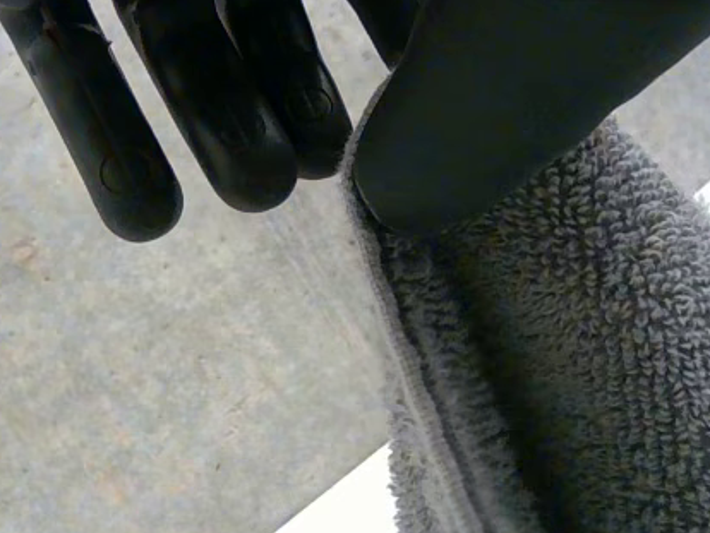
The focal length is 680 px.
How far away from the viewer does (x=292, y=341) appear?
78.3 cm

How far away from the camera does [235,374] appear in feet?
2.504

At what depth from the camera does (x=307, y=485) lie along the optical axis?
2.588ft

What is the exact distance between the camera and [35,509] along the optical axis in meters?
0.698

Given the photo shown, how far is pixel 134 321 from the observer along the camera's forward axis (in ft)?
2.389

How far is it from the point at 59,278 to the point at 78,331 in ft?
0.197

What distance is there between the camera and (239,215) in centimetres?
76.3

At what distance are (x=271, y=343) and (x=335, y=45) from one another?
0.364 m

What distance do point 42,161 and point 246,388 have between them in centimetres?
33.2

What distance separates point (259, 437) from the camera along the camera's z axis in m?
0.772

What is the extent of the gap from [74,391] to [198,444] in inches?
5.68

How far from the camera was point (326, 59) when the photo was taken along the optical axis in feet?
2.616

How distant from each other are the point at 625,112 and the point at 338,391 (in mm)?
549

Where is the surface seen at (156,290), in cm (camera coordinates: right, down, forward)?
(-21.7, 2.6, 73.6)

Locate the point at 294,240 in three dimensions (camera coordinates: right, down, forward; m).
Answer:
(-0.071, -0.031, 0.784)

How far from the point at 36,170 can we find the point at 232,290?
24.6 centimetres

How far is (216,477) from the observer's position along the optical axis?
29.79 inches

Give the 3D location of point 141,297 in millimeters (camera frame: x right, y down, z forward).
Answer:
(-233, 33, 730)
